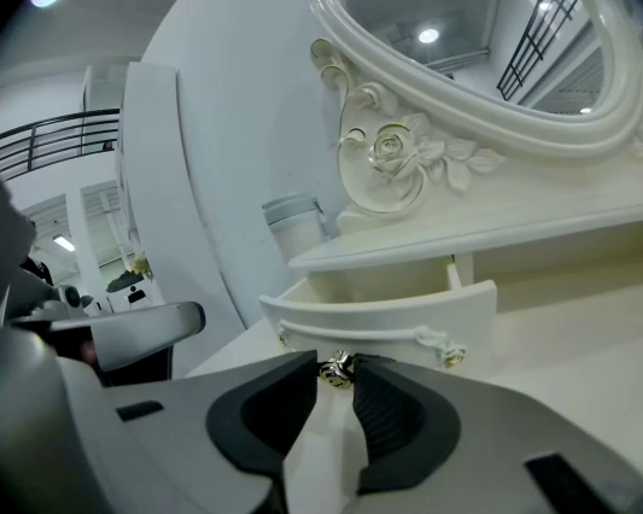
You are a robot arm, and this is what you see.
**Question:** Let me know the depth of the drawer at pixel <370, 311>.
1. 1.9 in
2. 0.9 in
3. 0.4 in
4. 3.9 in
**Answer:** 4

**Question:** what depth is the spot at pixel <253, 348> at
1. 16.0 in
2. 8.9 in
3. 28.7 in
**Answer:** 2

**Question:** Which is nearer to us in this shot, the spot at pixel <466, 228> or the spot at pixel <290, 371>?
1. the spot at pixel <290, 371>
2. the spot at pixel <466, 228>
**Answer:** 1

**Question:** Checking: how far is the spot at pixel <455, 129> from my camera right now?
1. 9.4 in
2. 6.4 in
**Answer:** 2

**Question:** Determine the distance from the drawer at pixel <370, 311> to the spot at pixel <369, 175>.
1. 8.3 in
2. 15.4 in
**Answer:** 1

**Question:** Depth reading at the spot at pixel <369, 175>?
1. 9.6 in
2. 15.5 in
**Answer:** 1

**Question:** Checking: how far is the spot at pixel <297, 133> from my camera right now?
1. 3.7 in
2. 7.1 in
3. 13.4 in
4. 25.3 in
**Answer:** 3

